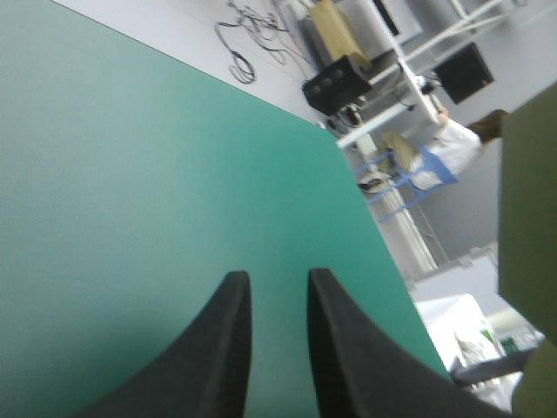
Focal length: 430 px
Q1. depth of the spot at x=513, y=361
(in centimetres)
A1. 96.2cm

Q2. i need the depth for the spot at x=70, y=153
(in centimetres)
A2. 32.8cm

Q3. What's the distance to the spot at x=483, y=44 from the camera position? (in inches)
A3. 157.1in

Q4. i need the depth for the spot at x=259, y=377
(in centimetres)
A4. 37.4cm

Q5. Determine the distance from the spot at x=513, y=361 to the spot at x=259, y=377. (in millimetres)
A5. 829mm

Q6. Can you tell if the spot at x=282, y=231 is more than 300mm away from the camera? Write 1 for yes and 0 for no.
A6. 1

